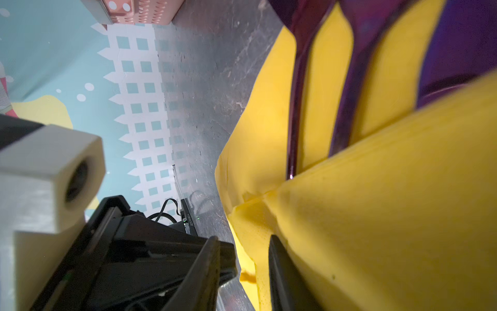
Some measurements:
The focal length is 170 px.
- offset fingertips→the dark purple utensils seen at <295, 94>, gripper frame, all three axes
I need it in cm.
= right: 2.0, up: 7.5, forward: 0.4
